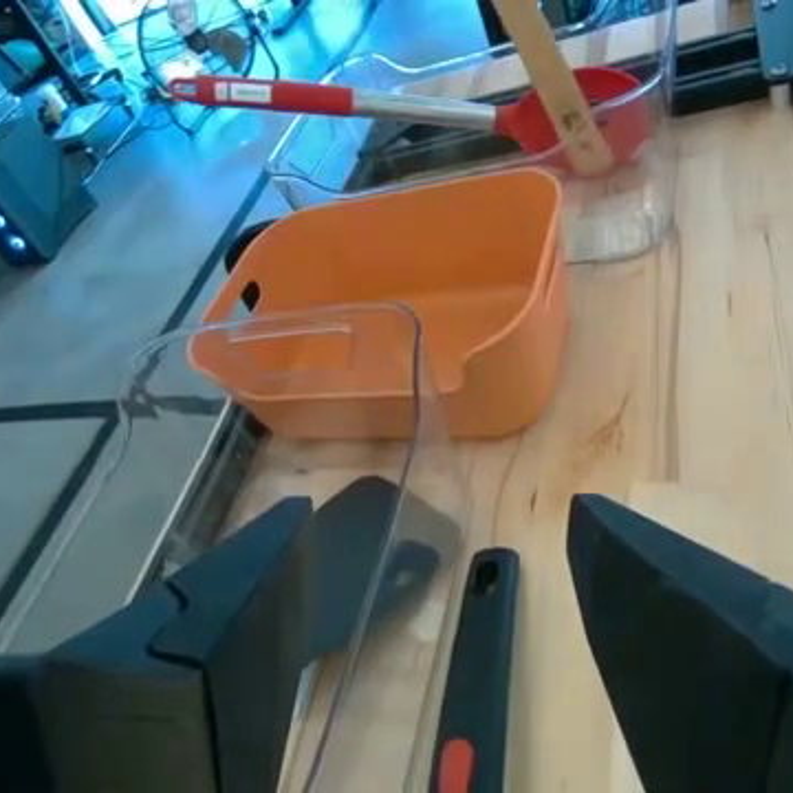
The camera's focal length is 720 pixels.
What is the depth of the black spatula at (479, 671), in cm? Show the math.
Physical size ~ 2.3 cm
Endpoints: (449, 669), (509, 673)
Size in the image = sqrt((509 - 449)**2 + (673 - 669)**2) = 60 px
Depth = focal length * physical size / size in the image = 720 * 2.3 / 60 = 27.6 cm
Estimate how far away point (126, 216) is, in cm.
323.9
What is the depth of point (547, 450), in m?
0.361
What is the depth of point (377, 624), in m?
0.327
